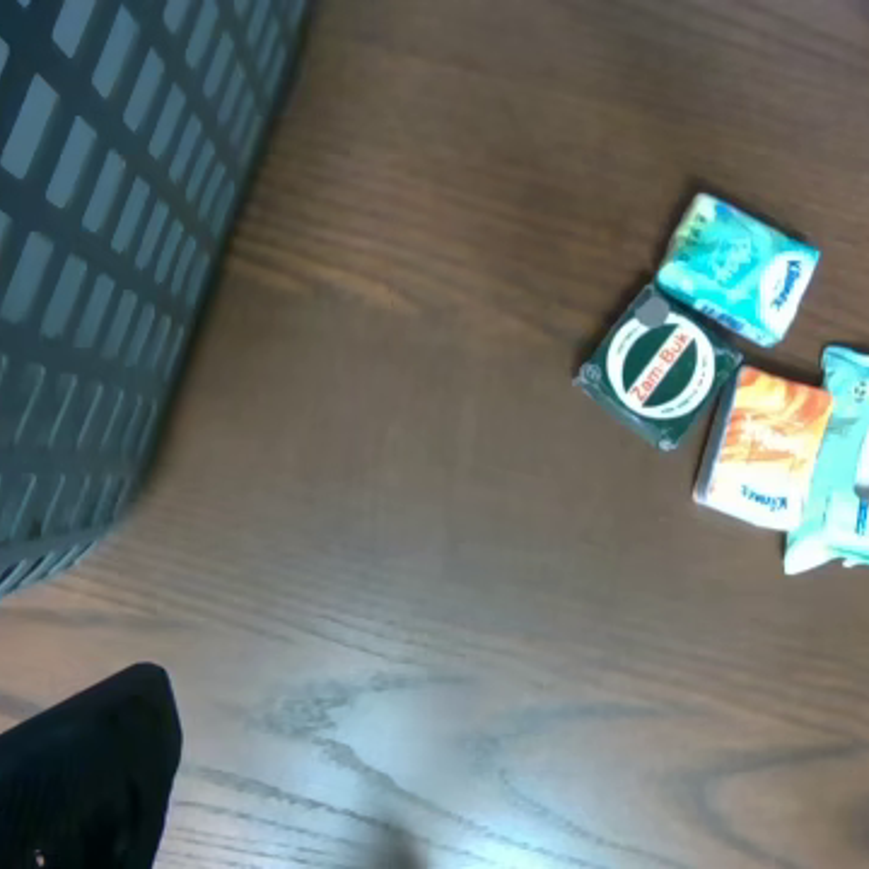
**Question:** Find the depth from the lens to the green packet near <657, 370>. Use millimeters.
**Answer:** 403 mm

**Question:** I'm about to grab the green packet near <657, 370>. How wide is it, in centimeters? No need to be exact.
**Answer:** 6 cm

